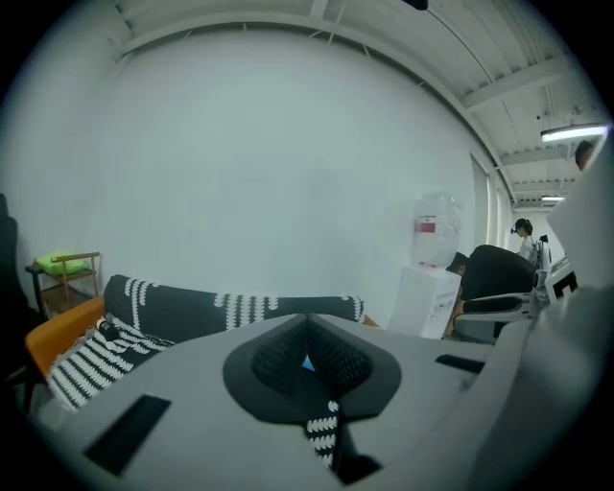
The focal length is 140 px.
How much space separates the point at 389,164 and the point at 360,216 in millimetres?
432

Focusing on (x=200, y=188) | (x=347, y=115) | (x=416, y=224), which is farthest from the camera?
(x=416, y=224)

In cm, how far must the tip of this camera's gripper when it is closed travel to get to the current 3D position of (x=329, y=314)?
70.5

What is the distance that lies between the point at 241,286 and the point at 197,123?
955 millimetres

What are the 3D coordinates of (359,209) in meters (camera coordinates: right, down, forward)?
(0.313, -0.180, 0.790)

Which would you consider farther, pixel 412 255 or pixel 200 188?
pixel 412 255

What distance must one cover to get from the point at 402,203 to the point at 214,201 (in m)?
1.124

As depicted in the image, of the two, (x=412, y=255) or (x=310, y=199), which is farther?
(x=412, y=255)

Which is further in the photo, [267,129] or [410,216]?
[410,216]

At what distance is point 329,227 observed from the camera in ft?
2.510

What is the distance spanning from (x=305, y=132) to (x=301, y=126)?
1.92 inches

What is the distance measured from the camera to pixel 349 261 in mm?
803

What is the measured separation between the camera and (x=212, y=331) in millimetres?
578

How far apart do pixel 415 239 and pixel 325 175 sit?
0.747 meters

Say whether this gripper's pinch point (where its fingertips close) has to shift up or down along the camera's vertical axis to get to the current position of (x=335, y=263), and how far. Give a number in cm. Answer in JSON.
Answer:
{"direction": "down", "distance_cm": 7.0}

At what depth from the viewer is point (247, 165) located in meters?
0.659

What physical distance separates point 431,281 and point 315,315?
92.4 cm

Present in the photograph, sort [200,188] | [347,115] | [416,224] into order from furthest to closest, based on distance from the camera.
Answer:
1. [416,224]
2. [347,115]
3. [200,188]

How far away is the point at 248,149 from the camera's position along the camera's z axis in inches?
25.61

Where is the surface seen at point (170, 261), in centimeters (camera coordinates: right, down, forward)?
(-71.7, 10.9, 61.1)

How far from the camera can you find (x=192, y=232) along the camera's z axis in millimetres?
632

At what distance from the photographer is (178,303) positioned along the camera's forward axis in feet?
1.861

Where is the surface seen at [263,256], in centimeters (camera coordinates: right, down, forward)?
(-20.6, 7.8, 71.1)

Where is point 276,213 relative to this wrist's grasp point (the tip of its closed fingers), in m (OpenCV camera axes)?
(-0.145, -0.191, 0.598)

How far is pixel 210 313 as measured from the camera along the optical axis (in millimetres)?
595

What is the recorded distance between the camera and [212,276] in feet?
2.179

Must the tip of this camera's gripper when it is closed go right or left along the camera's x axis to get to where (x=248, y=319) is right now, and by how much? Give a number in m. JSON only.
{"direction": "left", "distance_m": 0.276}
